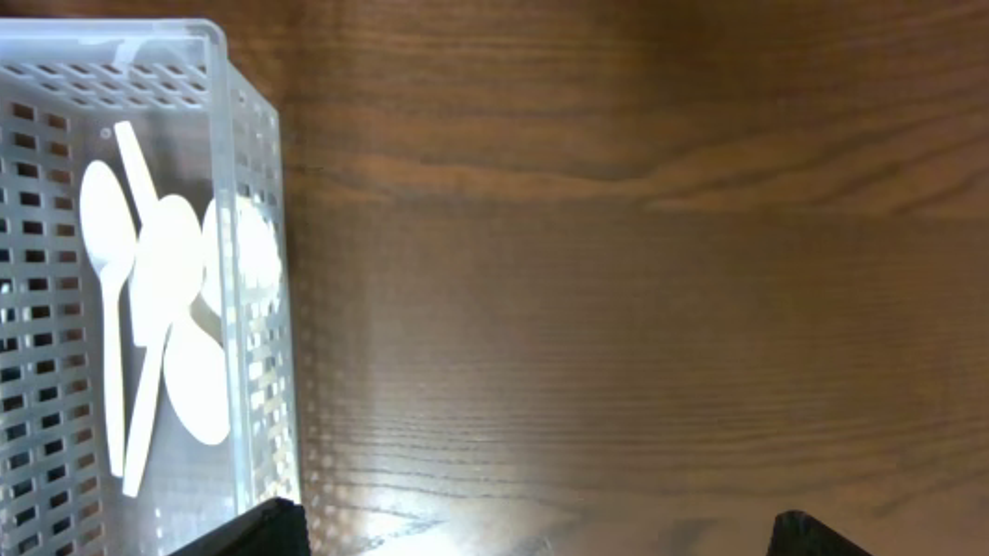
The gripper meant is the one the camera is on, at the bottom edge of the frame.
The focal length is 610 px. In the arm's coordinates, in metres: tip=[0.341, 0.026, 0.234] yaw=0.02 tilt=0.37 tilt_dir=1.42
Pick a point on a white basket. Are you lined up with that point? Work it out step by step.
White basket: at (49, 80)
Going straight down, the gripper lands at: (506, 367)
Offset right in the picture ≈ -0.208 m
Offset up in the picture ≈ 0.135 m
Picture right, in the arm's axes = (cos(yaw), sin(yaw)) = (cos(0.02), sin(0.02)) = (1.000, 0.020)
Picture up, in the arm's axes = (-sin(yaw), cos(yaw)) = (-0.020, 1.000)
Move = offset right × picture right + offset up × picture up = -0.208 × (1.000, 0.020) + 0.135 × (-0.020, 1.000) = (-0.211, 0.131) m
Target = tip + move = (0.341, 0.026) + (-0.211, 0.131) = (0.130, 0.157) m
Length of the move = √((-0.211)² + 0.131²) = 0.248 m
Lined up (within 0.02 m)? 0.248 ≥ 0.02, so no
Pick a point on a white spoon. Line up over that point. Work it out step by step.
White spoon: at (106, 222)
Going straight down, the gripper lands at: (506, 367)
Offset right in the picture ≈ -0.207 m
Offset up in the picture ≈ 0.076 m
Picture right, in the arm's axes = (cos(yaw), sin(yaw)) = (cos(0.02), sin(0.02)) = (1.000, 0.020)
Picture up, in the arm's axes = (-sin(yaw), cos(yaw)) = (-0.020, 1.000)
Move = offset right × picture right + offset up × picture up = -0.207 × (1.000, 0.020) + 0.076 × (-0.020, 1.000) = (-0.209, 0.072) m
Target = tip + move = (0.341, 0.026) + (-0.209, 0.072) = (0.132, 0.098) m
Length of the move = √((-0.209)² + 0.072²) = 0.221 m
Lined up already (within 0.02 m)? 0.221 ≥ 0.02, so no
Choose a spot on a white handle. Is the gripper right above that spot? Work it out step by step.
White handle: at (153, 363)
Going straight down, the gripper lands at: (506, 367)
Offset right in the picture ≈ -0.189 m
Offset up in the picture ≈ 0.003 m
Picture right, in the arm's axes = (cos(yaw), sin(yaw)) = (cos(0.02), sin(0.02)) = (1.000, 0.020)
Picture up, in the arm's axes = (-sin(yaw), cos(yaw)) = (-0.020, 1.000)
Move = offset right × picture right + offset up × picture up = -0.189 × (1.000, 0.020) + 0.003 × (-0.020, 1.000) = (-0.189, -0.001) m
Target = tip + move = (0.341, 0.026) + (-0.189, -0.001) = (0.152, 0.025) m
Length of the move = √((-0.189)² + (-0.001)²) = 0.189 m
Lined up (within 0.02 m)? 0.189 ≥ 0.02, so no
